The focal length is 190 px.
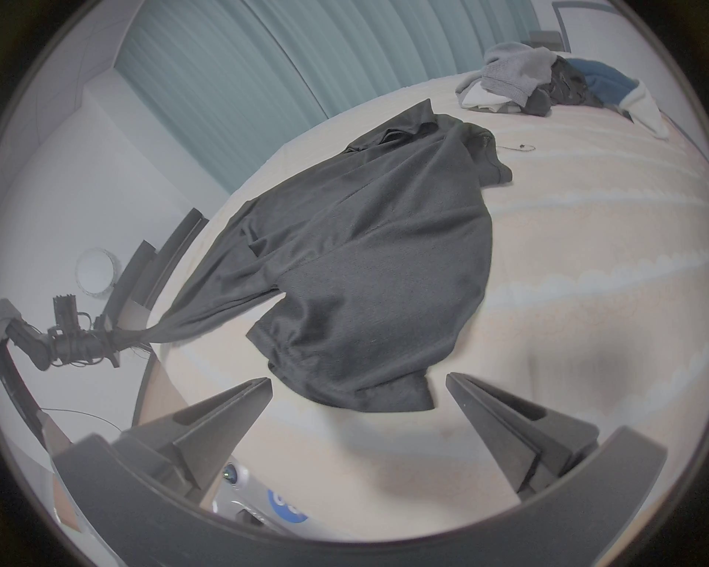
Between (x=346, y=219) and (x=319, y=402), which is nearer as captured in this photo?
(x=319, y=402)

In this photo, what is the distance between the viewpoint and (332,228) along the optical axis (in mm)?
174

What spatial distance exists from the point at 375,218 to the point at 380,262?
0.155 feet

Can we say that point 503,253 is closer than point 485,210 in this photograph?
Yes

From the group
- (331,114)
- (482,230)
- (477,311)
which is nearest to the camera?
(477,311)

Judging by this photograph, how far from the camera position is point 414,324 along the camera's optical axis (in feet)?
0.340

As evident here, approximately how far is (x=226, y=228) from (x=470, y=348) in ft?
1.654

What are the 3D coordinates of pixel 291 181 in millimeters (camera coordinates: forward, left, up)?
(342, 124, 205)

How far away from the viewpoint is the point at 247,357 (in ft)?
0.494

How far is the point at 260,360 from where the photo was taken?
0.141 meters

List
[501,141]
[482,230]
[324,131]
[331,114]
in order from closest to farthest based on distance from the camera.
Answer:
[482,230]
[501,141]
[324,131]
[331,114]

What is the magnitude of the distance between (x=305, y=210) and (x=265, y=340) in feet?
0.586

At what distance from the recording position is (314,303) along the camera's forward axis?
0.432ft

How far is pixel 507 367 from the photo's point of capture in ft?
0.229

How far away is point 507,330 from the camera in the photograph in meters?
0.078

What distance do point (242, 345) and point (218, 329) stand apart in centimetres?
6.6

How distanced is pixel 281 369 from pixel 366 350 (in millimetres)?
65

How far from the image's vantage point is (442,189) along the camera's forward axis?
0.135 meters

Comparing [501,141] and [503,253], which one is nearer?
[503,253]

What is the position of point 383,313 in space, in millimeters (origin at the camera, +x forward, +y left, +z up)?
(116, -18, -18)

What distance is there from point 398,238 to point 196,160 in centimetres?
284.5

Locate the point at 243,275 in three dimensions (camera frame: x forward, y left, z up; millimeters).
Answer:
(232, 146, 11)

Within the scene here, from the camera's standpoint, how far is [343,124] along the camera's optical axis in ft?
1.819
